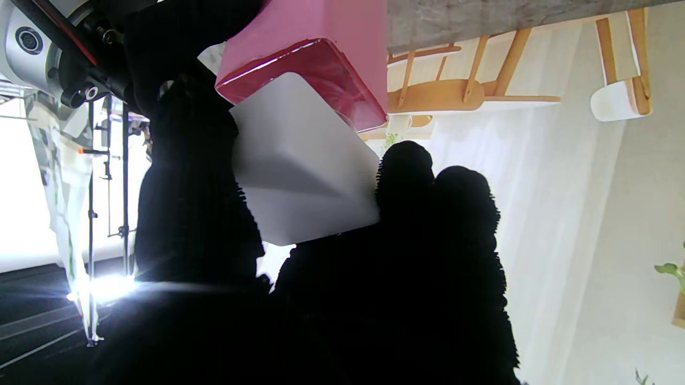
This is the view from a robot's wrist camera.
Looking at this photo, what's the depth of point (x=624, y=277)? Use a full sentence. Relative to the camera, point (x=624, y=277) sits at a depth of 0.288 meters.
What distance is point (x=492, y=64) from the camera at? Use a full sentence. Point (x=492, y=64) sits 0.434 meters from the camera.
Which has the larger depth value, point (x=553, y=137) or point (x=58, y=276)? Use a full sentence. Between point (x=553, y=137) and point (x=58, y=276), the one lying at greater depth is point (x=58, y=276).
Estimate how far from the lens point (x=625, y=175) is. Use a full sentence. Seen from the camera, point (x=625, y=175) lies at a depth of 0.305 meters.
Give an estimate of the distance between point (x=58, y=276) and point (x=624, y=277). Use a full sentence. Taking depth into account, point (x=58, y=276) and point (x=624, y=277) are 4.151 meters apart.
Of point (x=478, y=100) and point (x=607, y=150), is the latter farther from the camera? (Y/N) N
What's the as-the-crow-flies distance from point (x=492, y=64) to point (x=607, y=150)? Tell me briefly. Straight-line distance, point (x=492, y=64) to point (x=607, y=150): 0.197 meters.
